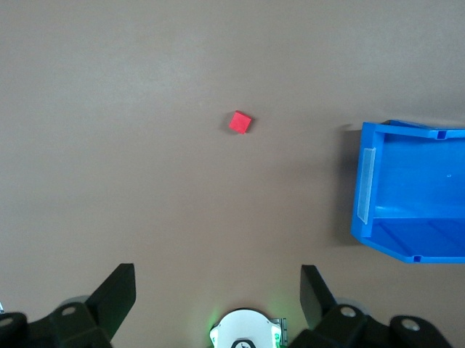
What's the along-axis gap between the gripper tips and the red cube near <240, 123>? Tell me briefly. Roughly 41.1 centimeters.
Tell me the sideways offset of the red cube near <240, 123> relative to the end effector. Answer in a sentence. My estimate is 2.0 centimeters to the right.
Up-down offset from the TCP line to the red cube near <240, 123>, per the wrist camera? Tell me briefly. Looks like 13.4 centimeters up.
